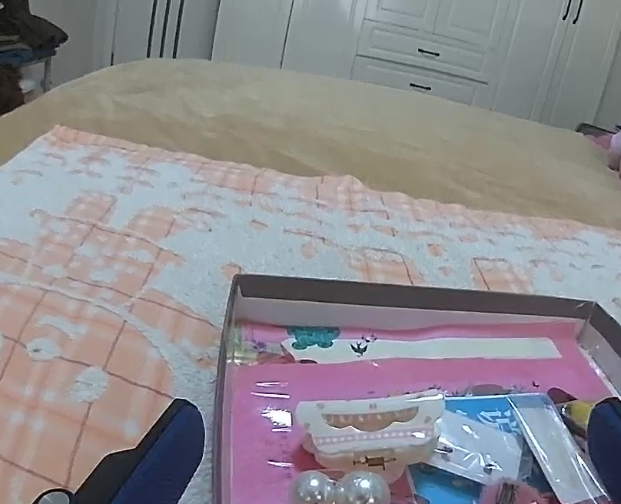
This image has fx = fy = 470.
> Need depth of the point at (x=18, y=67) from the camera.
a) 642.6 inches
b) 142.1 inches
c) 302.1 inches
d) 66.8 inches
d
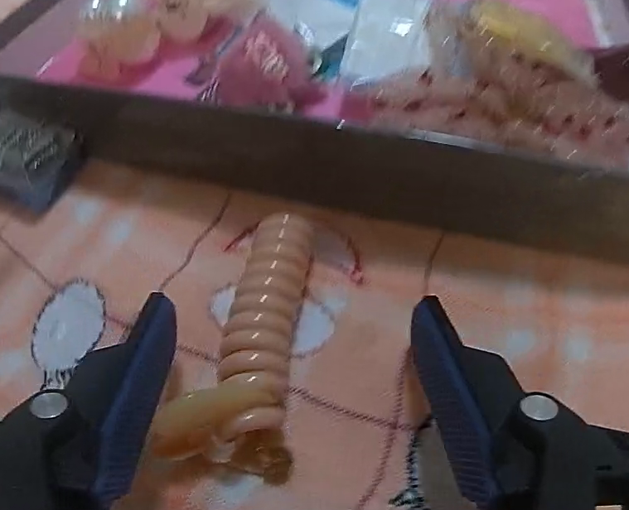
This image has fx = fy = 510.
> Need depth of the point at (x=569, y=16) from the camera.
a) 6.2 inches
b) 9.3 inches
b
